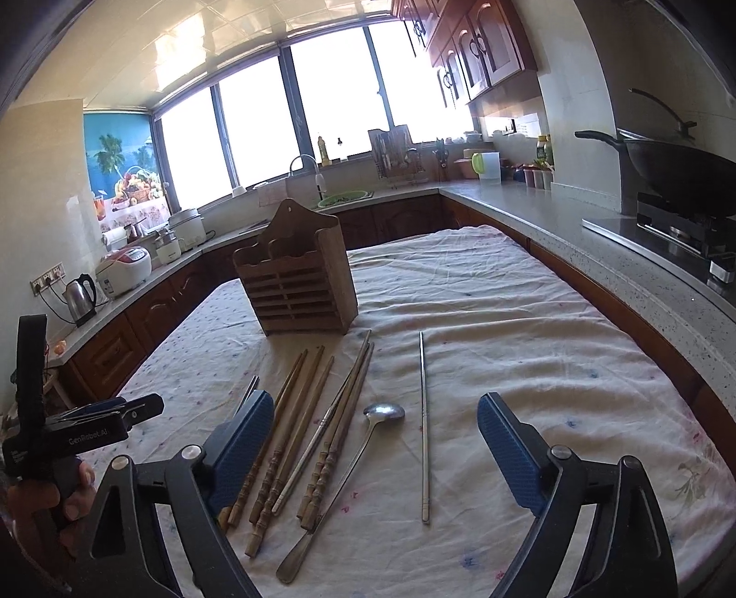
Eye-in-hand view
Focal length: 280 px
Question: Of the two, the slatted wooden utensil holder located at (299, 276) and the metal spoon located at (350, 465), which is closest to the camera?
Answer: the metal spoon

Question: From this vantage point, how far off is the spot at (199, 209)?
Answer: 198.1 centimeters

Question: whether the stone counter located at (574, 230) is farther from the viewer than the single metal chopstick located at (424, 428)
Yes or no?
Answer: yes

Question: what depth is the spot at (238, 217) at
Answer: 192.0 centimeters

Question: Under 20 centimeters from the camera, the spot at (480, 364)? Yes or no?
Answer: no

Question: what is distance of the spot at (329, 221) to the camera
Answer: 36.7 centimeters

